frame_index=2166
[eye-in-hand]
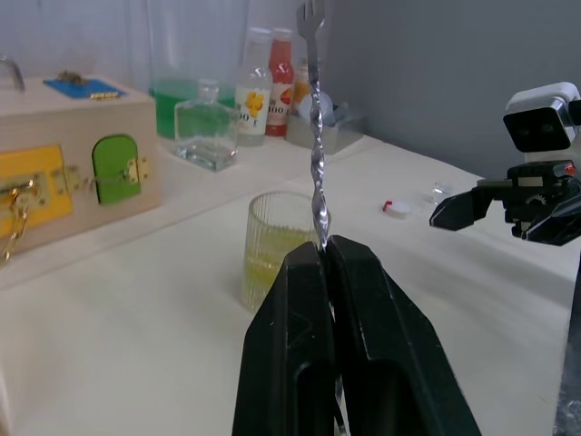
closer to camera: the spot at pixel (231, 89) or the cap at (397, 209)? That's the cap at (397, 209).
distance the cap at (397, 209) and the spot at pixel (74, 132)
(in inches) Somewhere around 15.4 in.
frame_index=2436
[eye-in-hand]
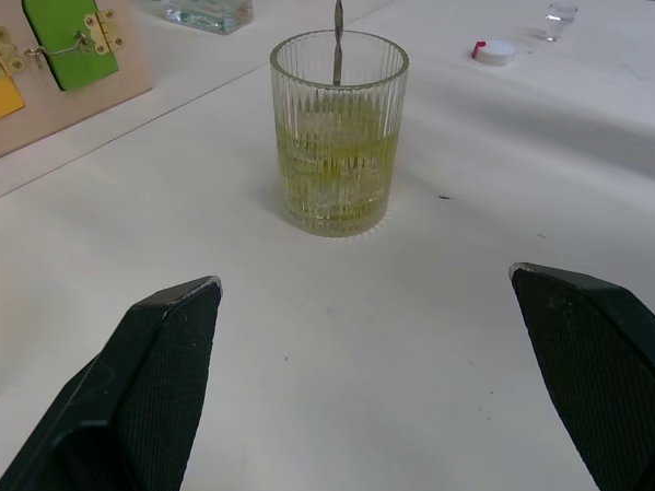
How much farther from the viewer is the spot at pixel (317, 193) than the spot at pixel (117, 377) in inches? I'd say 7.3 in.
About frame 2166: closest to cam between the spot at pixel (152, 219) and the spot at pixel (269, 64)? Pretty sure it's the spot at pixel (152, 219).
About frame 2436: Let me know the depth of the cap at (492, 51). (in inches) 15.8 in from the camera.
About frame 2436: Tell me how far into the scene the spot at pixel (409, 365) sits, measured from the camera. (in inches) 7.7 in from the camera.
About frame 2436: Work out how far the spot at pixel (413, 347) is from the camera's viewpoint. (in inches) I'd say 8.0 in.
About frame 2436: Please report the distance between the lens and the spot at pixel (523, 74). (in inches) Maybe 15.5 in.
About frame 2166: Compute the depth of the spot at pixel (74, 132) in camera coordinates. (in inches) Looks like 12.7 in.
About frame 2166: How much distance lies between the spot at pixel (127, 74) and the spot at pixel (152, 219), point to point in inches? Somewhere around 9.2 in.
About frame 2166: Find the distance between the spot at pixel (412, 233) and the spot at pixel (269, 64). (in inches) Looks like 15.7 in.
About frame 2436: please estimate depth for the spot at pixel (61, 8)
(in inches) Estimated at 11.0 in.
